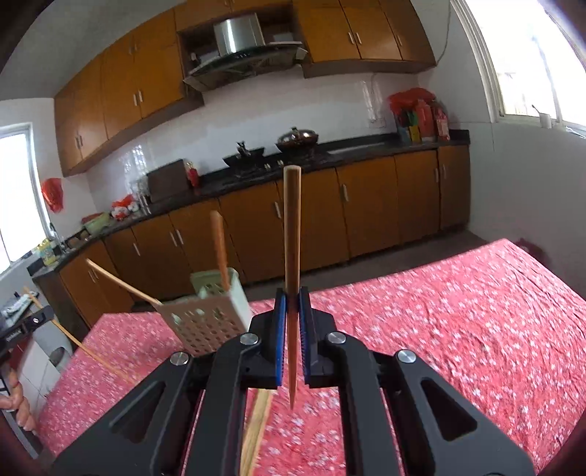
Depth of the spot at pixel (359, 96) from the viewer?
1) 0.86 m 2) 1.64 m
2)

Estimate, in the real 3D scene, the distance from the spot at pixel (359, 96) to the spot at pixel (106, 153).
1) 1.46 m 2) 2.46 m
2)

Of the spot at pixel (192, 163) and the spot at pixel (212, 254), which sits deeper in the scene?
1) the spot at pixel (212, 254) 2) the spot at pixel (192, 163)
2)

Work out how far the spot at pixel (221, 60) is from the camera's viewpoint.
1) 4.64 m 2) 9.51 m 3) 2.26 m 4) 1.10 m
4)

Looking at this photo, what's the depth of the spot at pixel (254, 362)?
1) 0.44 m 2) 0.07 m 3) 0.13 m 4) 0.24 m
2)

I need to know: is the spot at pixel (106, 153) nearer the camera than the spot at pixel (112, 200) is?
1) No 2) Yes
2)

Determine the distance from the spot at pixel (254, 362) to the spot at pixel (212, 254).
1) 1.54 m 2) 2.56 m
1)

